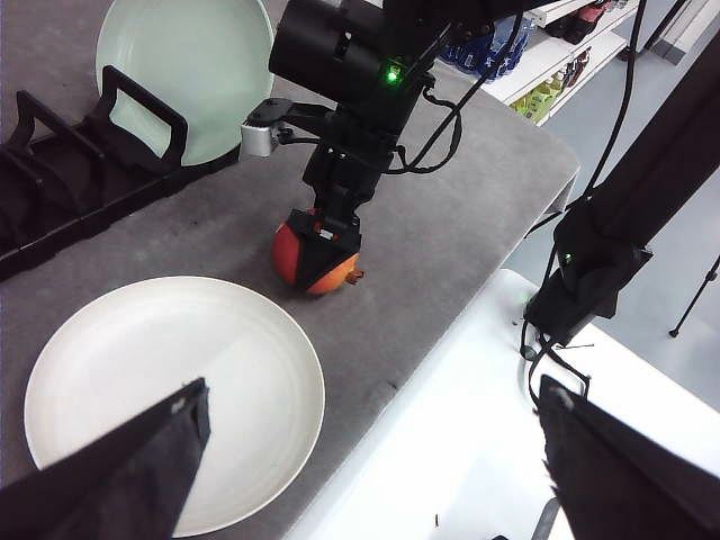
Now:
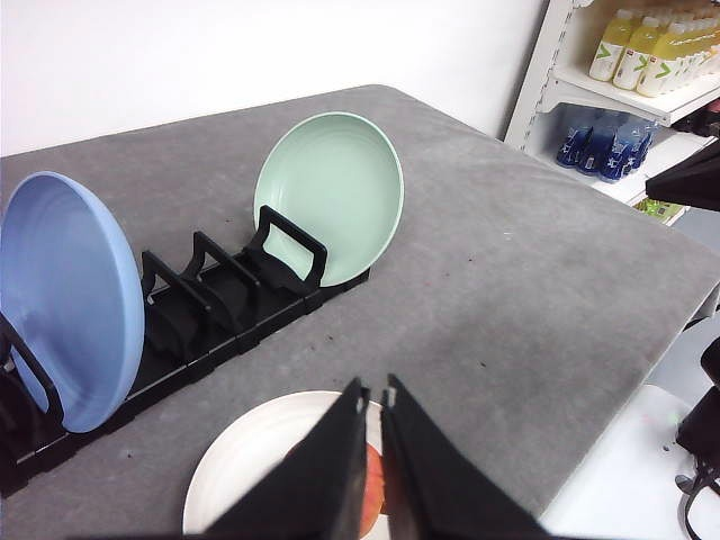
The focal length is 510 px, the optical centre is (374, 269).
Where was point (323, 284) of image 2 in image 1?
[184, 162]
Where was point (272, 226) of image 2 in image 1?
[120, 92]
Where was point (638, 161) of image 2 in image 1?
[513, 62]
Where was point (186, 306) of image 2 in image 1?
[13, 182]
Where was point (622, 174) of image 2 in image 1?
[498, 75]
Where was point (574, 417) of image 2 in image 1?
[438, 298]
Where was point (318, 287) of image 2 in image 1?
[179, 166]
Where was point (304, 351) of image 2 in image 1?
[164, 236]
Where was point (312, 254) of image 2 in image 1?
[169, 128]
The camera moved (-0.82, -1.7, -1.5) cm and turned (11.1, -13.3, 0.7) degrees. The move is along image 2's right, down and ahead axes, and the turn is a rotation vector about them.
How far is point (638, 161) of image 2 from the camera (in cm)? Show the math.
In image 1: (513, 62)
Lens distortion: small
With the camera's turn undone = (513, 62) rotated by (-11.1, 13.3, -0.7) degrees = (636, 154)
Parallax in y = 154 - 161 = -7 px, too small to triangulate
Estimated depth ≈ 186.8 cm
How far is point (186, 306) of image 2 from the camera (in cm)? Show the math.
In image 1: (13, 182)
Lens distortion: small
With the camera's turn undone = (13, 182) rotated by (-11.1, 13.3, -0.7) degrees = (171, 290)
Parallax in y = 290 - 306 = -16 px
Pixels from centre = 290 - 269 = 21 px
Depth = (focal length · move down - pixels from centre · move ahead) / parallax = (510 · (-1.7) - 21 · (-1.5)) / (-16) = (-867 - (-31.5)) / (-16) = -835.5 / (-16) = 52.2 cm
